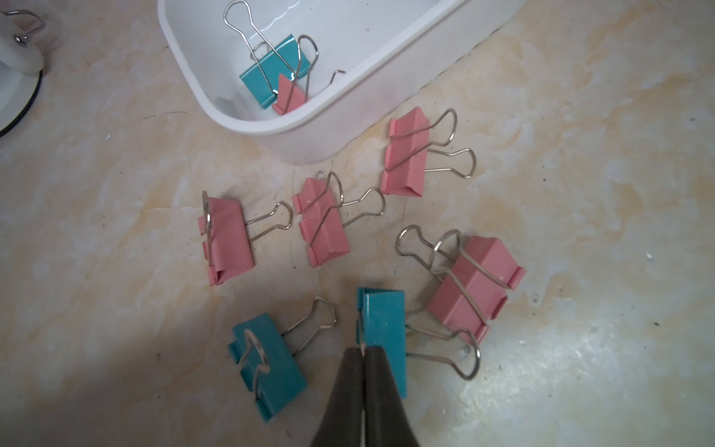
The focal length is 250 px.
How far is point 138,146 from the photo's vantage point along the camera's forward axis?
227 millimetres

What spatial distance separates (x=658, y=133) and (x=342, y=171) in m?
0.20

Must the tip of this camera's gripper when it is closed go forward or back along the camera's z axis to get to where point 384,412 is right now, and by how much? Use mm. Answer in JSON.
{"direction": "back", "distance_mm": 36}

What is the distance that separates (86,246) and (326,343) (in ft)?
0.74

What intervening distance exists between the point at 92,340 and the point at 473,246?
285 millimetres

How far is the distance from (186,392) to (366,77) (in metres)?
0.22

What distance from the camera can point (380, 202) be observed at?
0.567 ft

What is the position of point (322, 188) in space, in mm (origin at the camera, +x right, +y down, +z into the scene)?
(-26, -20, 170)

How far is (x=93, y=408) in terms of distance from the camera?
18.0 cm

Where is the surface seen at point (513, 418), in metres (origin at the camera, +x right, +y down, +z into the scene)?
(0.081, 0.099, 0.133)

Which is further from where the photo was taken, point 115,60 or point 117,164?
point 115,60

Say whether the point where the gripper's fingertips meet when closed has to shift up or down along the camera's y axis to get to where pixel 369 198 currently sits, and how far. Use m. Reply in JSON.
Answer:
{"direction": "up", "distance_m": 0.065}

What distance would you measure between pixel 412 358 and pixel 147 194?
242 mm

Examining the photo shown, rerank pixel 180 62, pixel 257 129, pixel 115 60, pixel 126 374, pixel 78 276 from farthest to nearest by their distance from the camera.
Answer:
pixel 115 60, pixel 78 276, pixel 126 374, pixel 180 62, pixel 257 129

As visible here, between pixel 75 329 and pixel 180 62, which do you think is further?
pixel 75 329

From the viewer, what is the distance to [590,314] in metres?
0.14

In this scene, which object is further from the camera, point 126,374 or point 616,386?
point 126,374

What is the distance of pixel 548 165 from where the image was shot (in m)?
0.16

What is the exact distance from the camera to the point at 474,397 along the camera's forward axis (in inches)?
5.45

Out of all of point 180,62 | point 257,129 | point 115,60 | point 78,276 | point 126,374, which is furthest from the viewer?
point 115,60

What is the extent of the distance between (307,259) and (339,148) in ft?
0.25

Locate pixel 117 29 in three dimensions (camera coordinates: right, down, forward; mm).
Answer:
(-262, -193, 269)

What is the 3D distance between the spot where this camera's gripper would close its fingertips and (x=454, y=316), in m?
0.06

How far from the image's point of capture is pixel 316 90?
0.657ft

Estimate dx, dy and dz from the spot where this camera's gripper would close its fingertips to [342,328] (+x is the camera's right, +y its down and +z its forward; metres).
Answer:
(-0.012, 0.014, 0.064)

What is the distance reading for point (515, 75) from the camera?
0.17 metres

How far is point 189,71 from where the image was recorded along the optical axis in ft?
0.47
